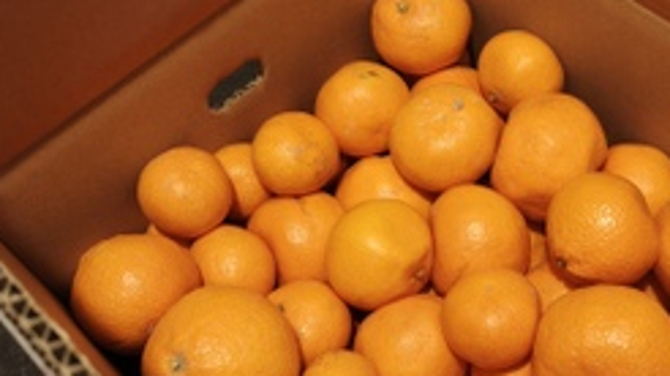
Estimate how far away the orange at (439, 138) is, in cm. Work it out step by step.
Edges: (390, 137), (500, 137)
Actual size ≈ 6.9 cm
Apparent size = 500 - 390 = 110 px
Focal length ≈ 870 px
Distance = focal length × actual size / apparent size = 870 × 6.9 / 110 = 54.6 cm
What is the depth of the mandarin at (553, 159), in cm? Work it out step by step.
Edges: (497, 191), (589, 107)
Actual size ≈ 7.4 cm
Apparent size = √((589 - 497)² + (191 - 107)²) = 125 px
Distance = focal length × actual size / apparent size = 870 × 7.4 / 125 = 51.5 cm
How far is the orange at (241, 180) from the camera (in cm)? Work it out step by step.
Edges: (229, 144), (251, 214)
Actual size ≈ 4.8 cm
Apparent size = √((251 - 229)² + (214 - 144)²) = 73 px
Distance = focal length × actual size / apparent size = 870 × 4.8 / 73 = 57.2 cm
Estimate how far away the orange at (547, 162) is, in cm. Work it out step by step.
Edges: (497, 190), (589, 107)
Actual size ≈ 7.4 cm
Apparent size = √((589 - 497)² + (190 - 107)²) = 124 px
Distance = focal length × actual size / apparent size = 870 × 7.4 / 124 = 51.9 cm
